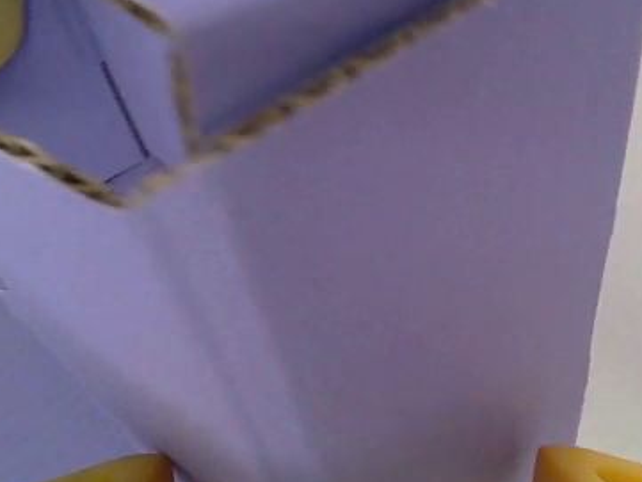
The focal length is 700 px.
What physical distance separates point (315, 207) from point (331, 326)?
12 mm

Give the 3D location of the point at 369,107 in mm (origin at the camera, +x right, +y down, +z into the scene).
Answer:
(4, -10, 50)

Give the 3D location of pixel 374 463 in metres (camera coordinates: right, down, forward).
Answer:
(0.006, 0.024, 0.076)

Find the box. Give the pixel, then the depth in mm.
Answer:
(376, 239), 57 mm

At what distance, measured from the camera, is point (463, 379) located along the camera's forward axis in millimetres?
79

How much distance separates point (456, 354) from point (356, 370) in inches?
0.60

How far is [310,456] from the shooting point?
0.223 feet

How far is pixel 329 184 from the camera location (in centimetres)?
5.1

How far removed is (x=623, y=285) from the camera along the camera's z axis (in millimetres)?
244

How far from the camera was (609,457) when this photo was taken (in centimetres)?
8.5

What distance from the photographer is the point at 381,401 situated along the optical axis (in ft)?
0.230

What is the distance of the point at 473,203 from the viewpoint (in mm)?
64

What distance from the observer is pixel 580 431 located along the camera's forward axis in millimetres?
233
